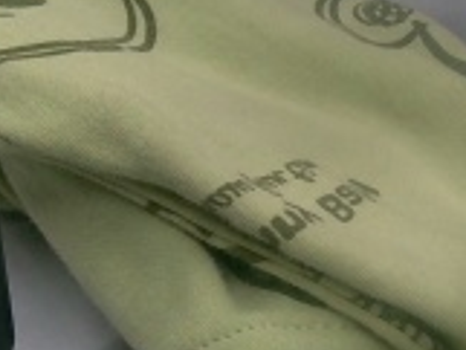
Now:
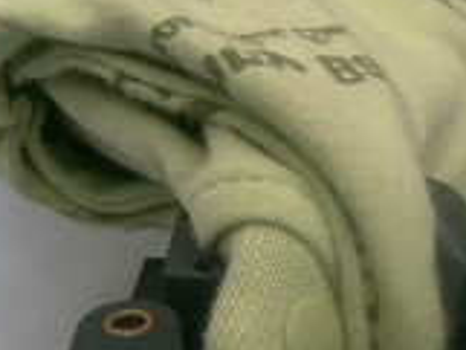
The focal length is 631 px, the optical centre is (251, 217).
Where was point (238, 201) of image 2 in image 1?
moved
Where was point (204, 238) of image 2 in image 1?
on the gripper
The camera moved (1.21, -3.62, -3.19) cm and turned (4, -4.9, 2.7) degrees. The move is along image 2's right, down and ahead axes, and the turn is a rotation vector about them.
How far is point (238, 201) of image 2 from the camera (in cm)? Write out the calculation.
Same point in image 1: it moved, so can't triangulate
Estimated depth ≈ 8.0 cm
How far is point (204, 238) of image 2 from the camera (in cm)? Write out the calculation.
Same point in image 1: it moves with the camera, so can't triangulate
Estimated depth ≈ 8.3 cm
